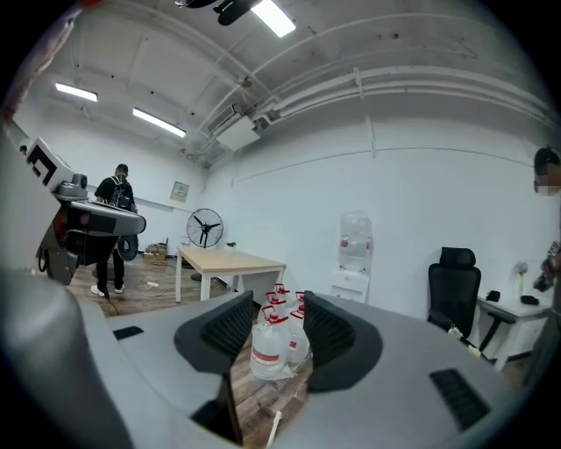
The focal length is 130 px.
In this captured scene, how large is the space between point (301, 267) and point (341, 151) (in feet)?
4.735

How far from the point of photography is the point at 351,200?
48.44 inches

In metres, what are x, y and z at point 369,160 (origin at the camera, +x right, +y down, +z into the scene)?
(0.940, -0.724, 1.171)

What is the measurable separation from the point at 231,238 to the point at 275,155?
63.29 inches

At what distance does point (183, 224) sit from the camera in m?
3.348

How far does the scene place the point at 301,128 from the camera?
6.038 ft

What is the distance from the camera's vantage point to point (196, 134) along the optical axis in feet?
7.692

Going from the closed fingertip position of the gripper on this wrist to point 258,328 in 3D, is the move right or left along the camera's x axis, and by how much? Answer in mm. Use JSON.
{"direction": "left", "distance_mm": 145}

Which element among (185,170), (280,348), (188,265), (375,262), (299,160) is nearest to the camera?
(280,348)

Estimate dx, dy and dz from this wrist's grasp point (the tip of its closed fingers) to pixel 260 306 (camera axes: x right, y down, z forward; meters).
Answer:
(-0.272, 1.032, 1.571)

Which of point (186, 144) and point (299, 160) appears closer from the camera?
point (299, 160)

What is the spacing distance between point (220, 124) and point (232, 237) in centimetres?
200.9

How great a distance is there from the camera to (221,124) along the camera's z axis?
74.03 inches

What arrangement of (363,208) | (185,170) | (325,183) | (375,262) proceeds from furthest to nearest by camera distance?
(185,170), (325,183), (363,208), (375,262)

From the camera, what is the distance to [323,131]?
62.02 inches

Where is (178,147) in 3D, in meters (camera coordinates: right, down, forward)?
(-2.706, -2.124, 2.679)

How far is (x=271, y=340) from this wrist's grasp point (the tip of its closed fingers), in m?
0.889

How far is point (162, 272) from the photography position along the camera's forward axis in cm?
202.0

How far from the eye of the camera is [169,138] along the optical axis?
2.404 meters

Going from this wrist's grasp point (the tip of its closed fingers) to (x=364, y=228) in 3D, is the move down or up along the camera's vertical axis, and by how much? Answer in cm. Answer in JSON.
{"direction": "up", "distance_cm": 5.1}

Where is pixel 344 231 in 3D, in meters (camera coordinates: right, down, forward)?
(0.527, 0.032, 1.051)

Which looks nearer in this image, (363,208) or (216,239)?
(363,208)

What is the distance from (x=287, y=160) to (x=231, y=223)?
56.90 inches

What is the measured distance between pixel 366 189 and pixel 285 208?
973mm

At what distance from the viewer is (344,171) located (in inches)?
52.23

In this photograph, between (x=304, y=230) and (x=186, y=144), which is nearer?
(x=304, y=230)

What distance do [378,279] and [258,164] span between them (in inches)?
95.36
